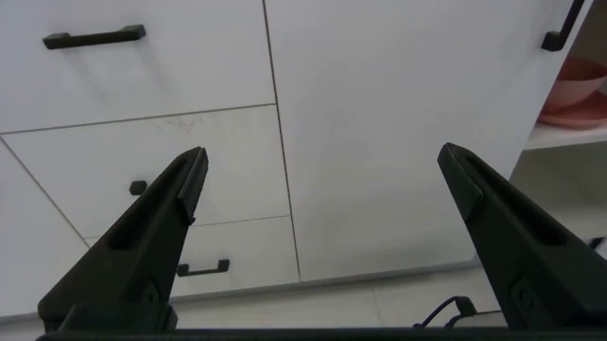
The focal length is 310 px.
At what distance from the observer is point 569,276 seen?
7.1cm

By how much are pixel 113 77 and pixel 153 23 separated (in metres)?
0.090

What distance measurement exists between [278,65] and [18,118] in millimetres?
351

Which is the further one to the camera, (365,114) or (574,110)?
(574,110)

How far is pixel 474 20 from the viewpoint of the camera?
372 mm

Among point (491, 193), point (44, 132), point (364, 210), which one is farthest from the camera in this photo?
point (364, 210)

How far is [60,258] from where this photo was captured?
59.0 centimetres

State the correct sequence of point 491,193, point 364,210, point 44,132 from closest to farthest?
point 491,193, point 44,132, point 364,210

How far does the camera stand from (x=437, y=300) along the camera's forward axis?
74.9 centimetres

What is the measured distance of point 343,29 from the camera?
36.8cm

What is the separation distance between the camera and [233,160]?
0.474 metres

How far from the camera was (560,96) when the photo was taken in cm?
55.5

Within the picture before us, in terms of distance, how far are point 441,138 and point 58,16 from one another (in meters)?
0.513

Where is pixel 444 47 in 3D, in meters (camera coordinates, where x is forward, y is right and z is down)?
(0.390, 0.178, -0.162)

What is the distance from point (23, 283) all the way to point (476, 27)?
0.911 m

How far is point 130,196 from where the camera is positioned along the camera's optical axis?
0.505 meters

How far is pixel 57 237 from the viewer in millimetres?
554

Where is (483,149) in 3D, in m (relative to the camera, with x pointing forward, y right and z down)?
(0.498, 0.290, -0.044)

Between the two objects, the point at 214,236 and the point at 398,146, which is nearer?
the point at 398,146

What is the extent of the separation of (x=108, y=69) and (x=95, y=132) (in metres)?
0.099

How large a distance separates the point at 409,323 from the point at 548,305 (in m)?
0.736

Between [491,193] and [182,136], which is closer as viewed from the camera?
[491,193]

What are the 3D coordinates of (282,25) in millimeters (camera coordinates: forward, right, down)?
(360, -23, -175)
